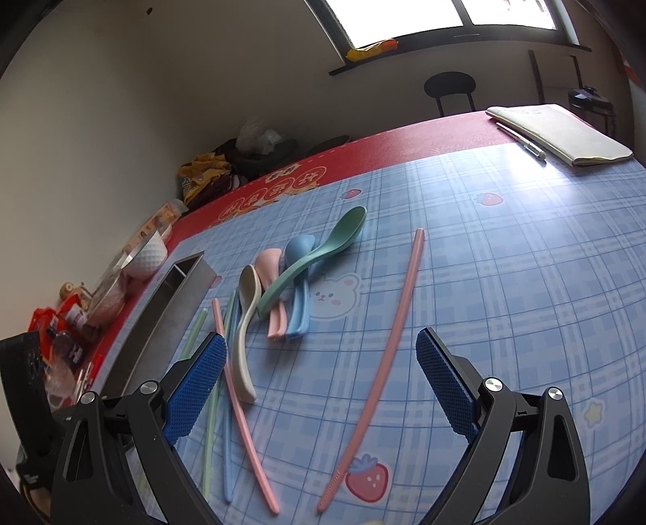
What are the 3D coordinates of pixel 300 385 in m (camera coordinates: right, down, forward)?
(-0.013, 0.081, 0.161)

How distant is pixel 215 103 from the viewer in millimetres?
1113

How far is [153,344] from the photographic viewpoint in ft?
0.750

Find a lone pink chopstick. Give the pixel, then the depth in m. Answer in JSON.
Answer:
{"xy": [387, 351], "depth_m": 0.147}

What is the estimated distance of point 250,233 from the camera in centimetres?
38.5

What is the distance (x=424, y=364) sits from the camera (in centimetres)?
9.8

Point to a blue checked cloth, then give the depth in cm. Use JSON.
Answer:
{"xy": [525, 282], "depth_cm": 12.7}

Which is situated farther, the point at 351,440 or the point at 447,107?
the point at 447,107

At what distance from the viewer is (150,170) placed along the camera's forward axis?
0.882 m

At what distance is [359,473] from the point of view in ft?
0.329

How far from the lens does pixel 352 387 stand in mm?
143

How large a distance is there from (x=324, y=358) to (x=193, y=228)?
0.593 meters

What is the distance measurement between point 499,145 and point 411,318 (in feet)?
0.968

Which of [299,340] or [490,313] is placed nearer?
[490,313]

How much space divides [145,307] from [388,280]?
1.093ft

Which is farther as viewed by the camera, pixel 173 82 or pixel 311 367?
pixel 173 82

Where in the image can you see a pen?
(531, 147)

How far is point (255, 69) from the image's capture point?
94.6 cm

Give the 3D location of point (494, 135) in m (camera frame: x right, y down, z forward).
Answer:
(0.273, -0.207, 0.273)

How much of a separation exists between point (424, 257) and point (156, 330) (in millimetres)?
287
